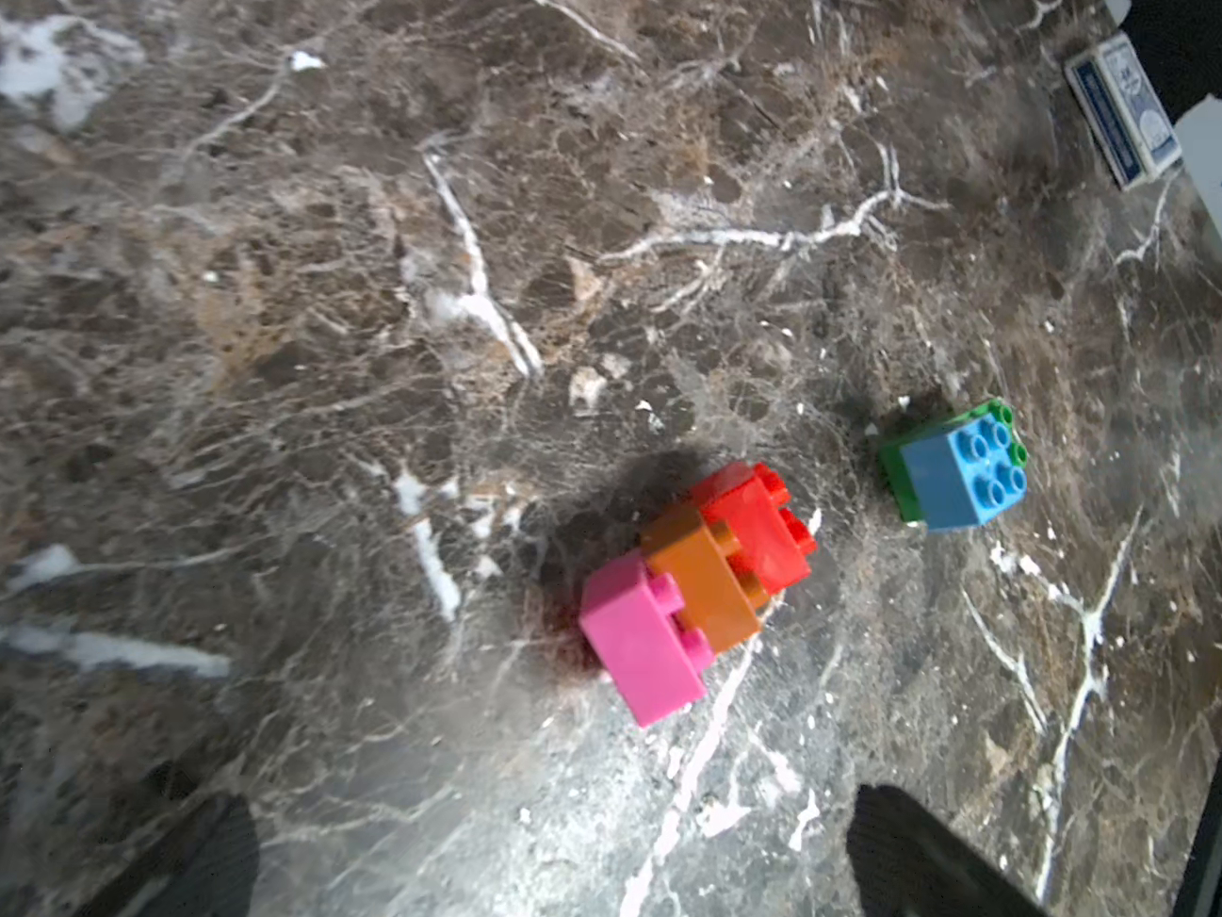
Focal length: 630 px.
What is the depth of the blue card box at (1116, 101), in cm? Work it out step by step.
Physical size: about 9.2 cm
Endpoints: (1091, 47), (1153, 178)
Size in the image = sqrt((1153 - 1091)^2 + (178 - 47)^2) = 145 px
Depth = focal length * physical size / size in the image = 630 * 9.2 / 145 = 40.0 cm
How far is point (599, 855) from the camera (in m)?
0.175
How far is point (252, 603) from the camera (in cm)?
15.0
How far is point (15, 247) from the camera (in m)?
0.144
